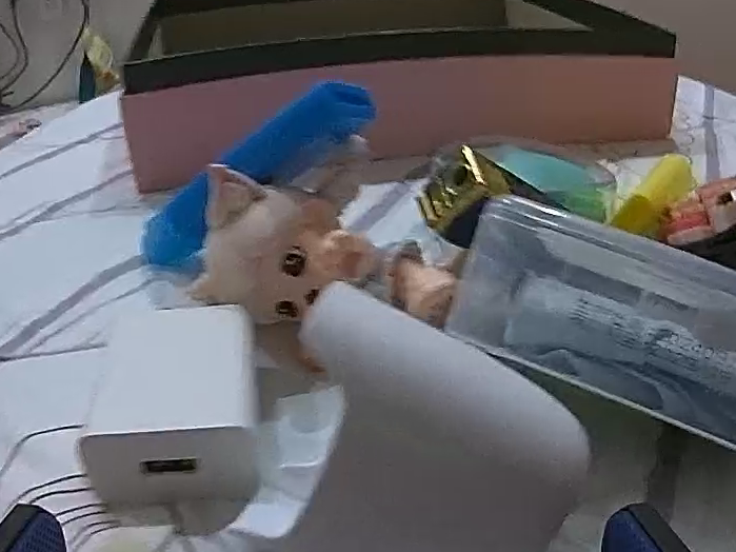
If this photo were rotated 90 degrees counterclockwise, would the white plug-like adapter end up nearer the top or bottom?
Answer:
Bottom
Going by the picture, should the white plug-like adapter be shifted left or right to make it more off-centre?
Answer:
Left
